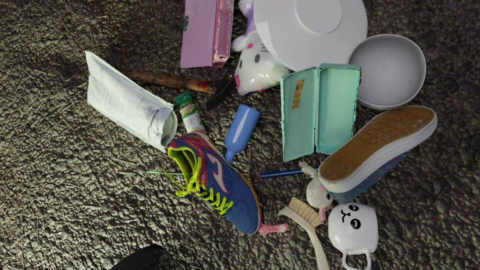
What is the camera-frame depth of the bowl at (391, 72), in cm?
62.0
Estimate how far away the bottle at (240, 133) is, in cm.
71.0
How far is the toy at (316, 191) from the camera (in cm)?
62.8
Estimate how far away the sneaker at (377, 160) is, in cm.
60.1
